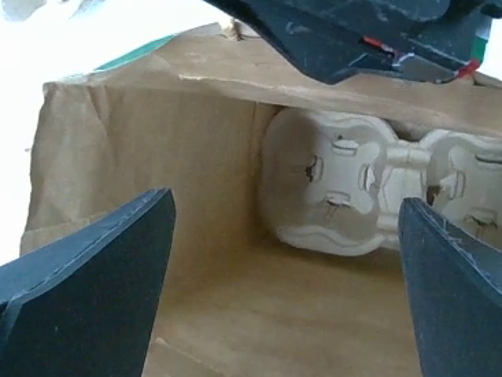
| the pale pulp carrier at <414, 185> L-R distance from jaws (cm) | right 8.1 |
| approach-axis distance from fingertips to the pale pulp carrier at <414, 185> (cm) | 13.2 |
